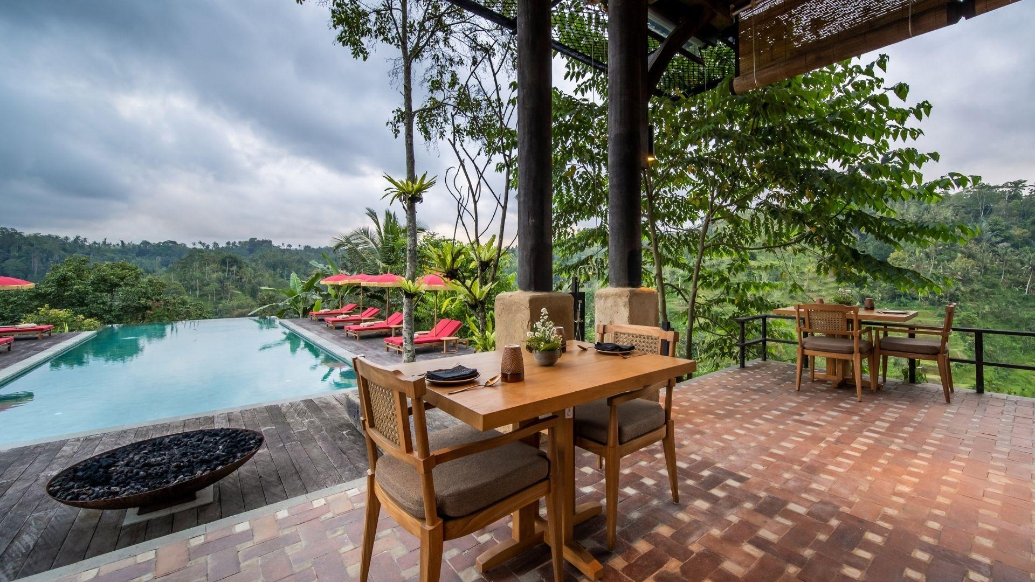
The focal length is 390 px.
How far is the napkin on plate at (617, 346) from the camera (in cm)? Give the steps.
Endpoints: (594, 346), (635, 348)
Real span ≈ 22.3 cm
Span in the image = √((635 − 594)² + (348 − 346)²) = 41 px
Distance = focal length × real span ÷ span in the image = 390 × 22.3 ÷ 41 = 212.1 cm
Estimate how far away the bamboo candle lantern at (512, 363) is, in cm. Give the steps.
Endpoints: (512, 344), (512, 382)
Real span ≈ 15.2 cm
Span in the image = 382 − 344 = 38 px
Distance = focal length × real span ÷ span in the image = 390 × 15.2 ÷ 38 = 156.0 cm
